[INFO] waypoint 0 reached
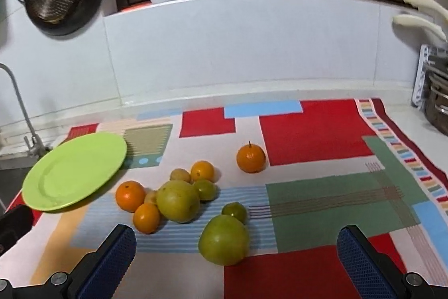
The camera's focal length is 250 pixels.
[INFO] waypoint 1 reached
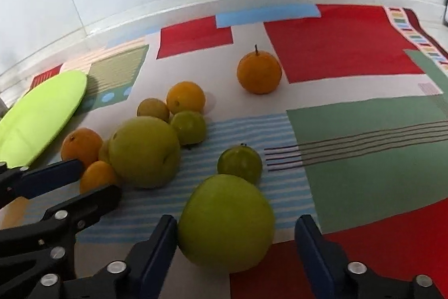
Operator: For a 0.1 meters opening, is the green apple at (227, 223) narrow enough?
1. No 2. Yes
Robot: 2
